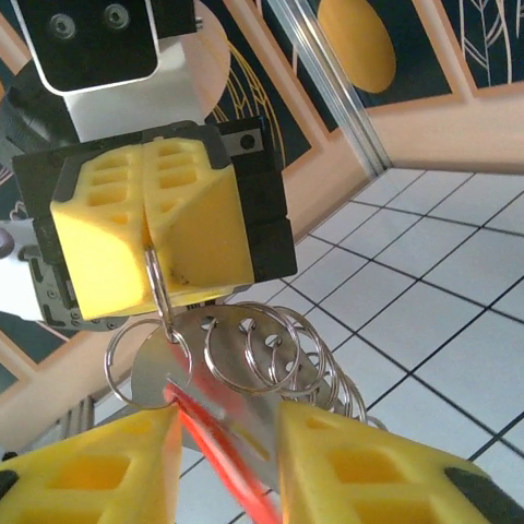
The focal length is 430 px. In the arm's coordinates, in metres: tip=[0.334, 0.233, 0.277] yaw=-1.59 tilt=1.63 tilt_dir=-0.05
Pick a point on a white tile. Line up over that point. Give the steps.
White tile: pixel (499, 366)
Where the gripper would land: (245, 446)
Error right in the picture: about 0.113 m
Error up in the picture: about 0.232 m
Picture right, in the arm's axes = (cos(yaw), sin(yaw)) = (cos(-1.59), sin(-1.59)) = (-0.019, -1.000)
Picture up, in the arm's axes = (-sin(yaw), cos(yaw)) = (1.000, -0.019)
Move = error right * picture right + error up * picture up = 0.113 * (-0.019, -1.000) + 0.232 * (1.000, -0.019) = (0.230, -0.117) m
Target = tip + move = (0.334, 0.233) + (0.230, -0.117) = (0.564, 0.116) m
Distance to move = sqrt(0.230^2 + (-0.117)^2) = 0.258 m
Lined up before the move (within 0.02 m)? 0.258 >= 0.02, so no
